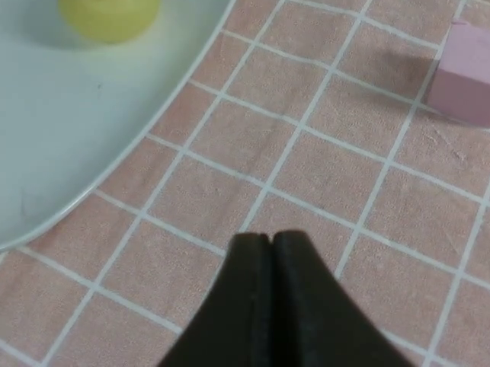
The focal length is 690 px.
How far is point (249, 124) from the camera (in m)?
0.36
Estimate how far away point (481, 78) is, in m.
0.33
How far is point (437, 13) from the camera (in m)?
0.40
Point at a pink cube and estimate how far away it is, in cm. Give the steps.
Position in the image: (481, 52)
Edge pixels: (460, 120), (488, 30)
Size in the image = √((488 − 460)² + (120 − 30)²) = 94 px
Real size ≈ 4.7 cm
Distance from the camera = focal length × real size / size in the image = 690 × 4.7 / 94 = 34.5 cm
